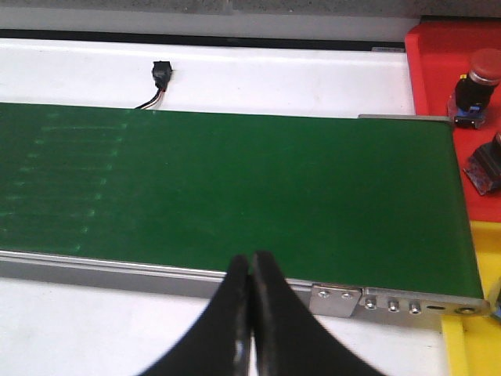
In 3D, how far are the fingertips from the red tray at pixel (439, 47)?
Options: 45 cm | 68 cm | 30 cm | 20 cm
45 cm

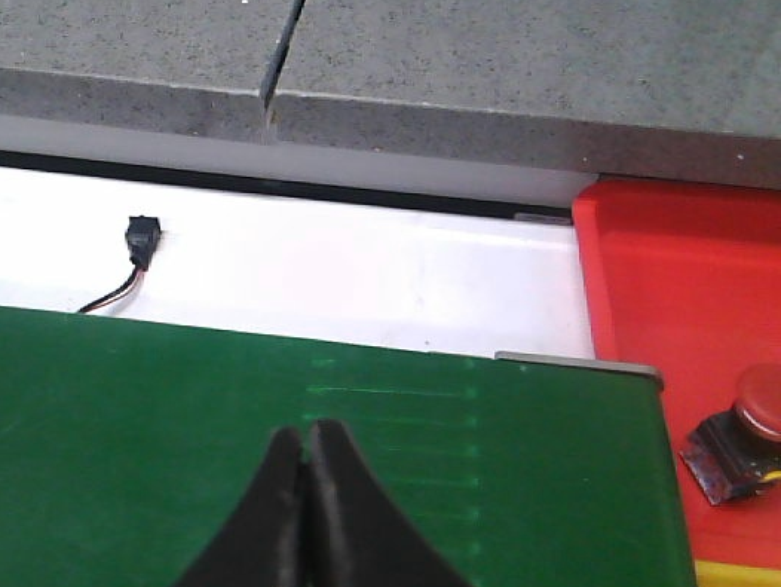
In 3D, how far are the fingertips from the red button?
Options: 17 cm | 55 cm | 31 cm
31 cm

